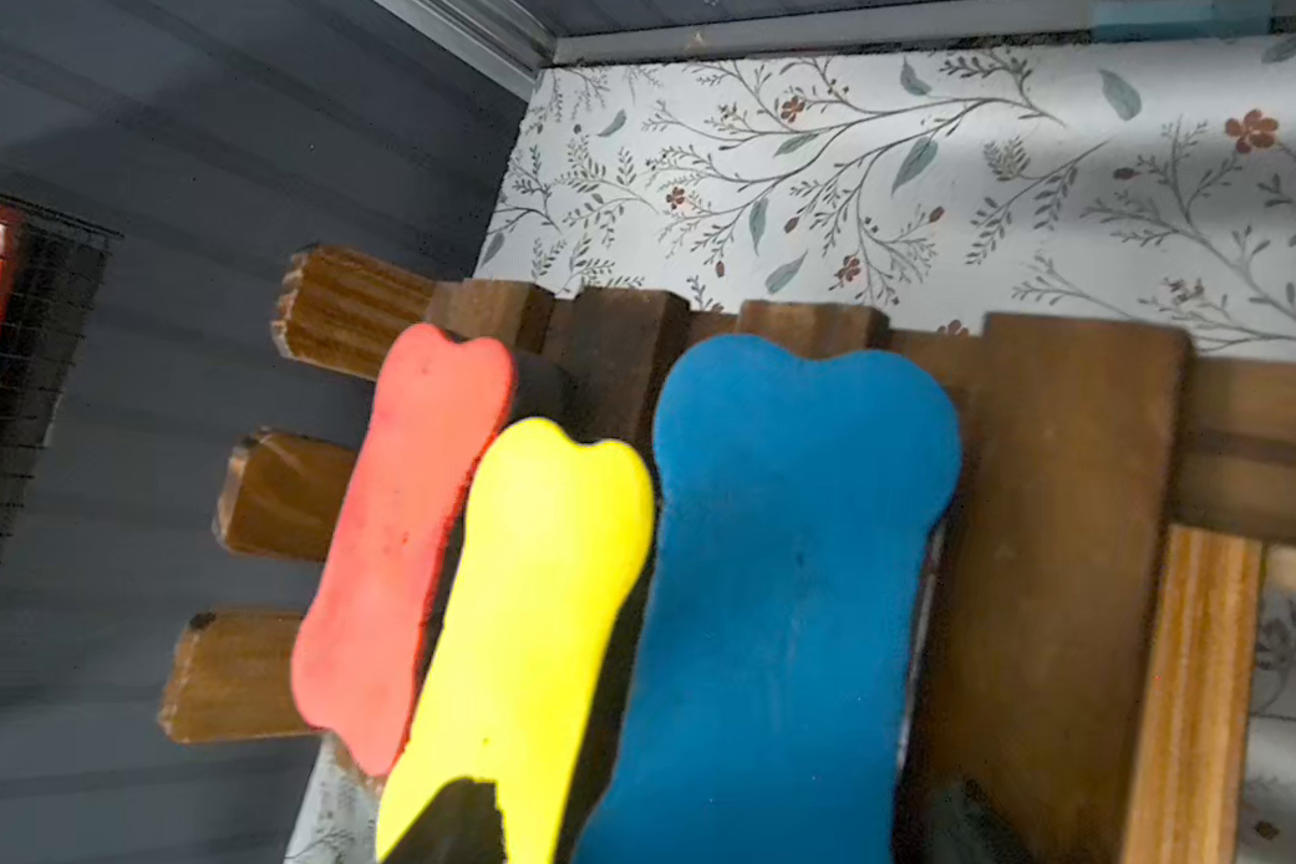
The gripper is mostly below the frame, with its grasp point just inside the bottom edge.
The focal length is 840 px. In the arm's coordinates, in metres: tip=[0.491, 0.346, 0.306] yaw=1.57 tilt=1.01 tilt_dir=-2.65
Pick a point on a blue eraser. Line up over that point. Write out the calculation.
Blue eraser: pixel (772, 650)
Going straight down, the gripper lands at: (720, 826)
Gap right in the picture ≈ 0.007 m
Gap up in the picture ≈ 0.018 m
Picture right, in the arm's axes = (cos(yaw), sin(yaw)) = (cos(1.57), sin(1.57)) = (0.001, 1.000)
Picture up, in the arm's axes = (-sin(yaw), cos(yaw)) = (-1.000, 0.001)
Move = gap right × picture right + gap up × picture up = 0.007 × (0.001, 1.000) + 0.018 × (-1.000, 0.001) = (-0.018, 0.007) m
New position = tip + move = (0.491, 0.346) + (-0.018, 0.007) = (0.473, 0.353) m
Length of the move = √((-0.018)² + 0.007²) = 0.019 m
Lined up already (within 0.02 m)? 0.019 < 0.02, so yes
